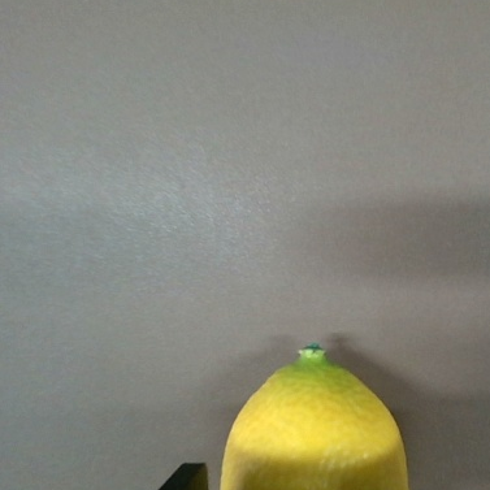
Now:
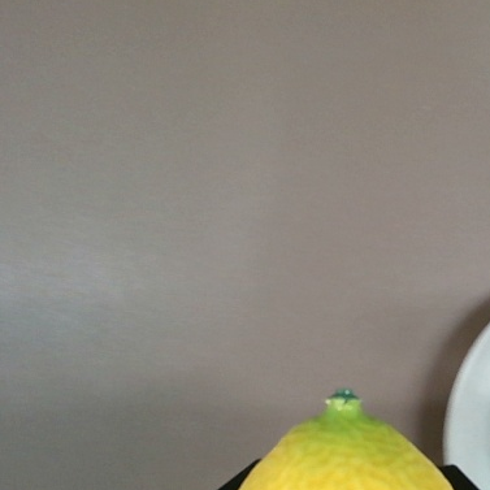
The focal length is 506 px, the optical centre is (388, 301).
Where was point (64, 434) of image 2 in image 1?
out of view
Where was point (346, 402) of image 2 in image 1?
moved
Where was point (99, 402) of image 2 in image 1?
out of view
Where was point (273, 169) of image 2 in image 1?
out of view
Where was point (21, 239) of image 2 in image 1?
out of view
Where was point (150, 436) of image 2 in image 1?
out of view
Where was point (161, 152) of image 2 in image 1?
out of view
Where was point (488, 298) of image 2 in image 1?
out of view
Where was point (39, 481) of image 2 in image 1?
out of view
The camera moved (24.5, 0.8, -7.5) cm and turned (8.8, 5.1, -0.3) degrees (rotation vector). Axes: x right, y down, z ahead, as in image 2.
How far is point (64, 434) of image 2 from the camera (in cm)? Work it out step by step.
Match in image 1: out of view, so can't triangulate
Estimated depth ≈ 27.5 cm
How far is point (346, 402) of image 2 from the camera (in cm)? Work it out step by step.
Match in image 1: it moved, so can't triangulate
Estimated depth ≈ 13.3 cm
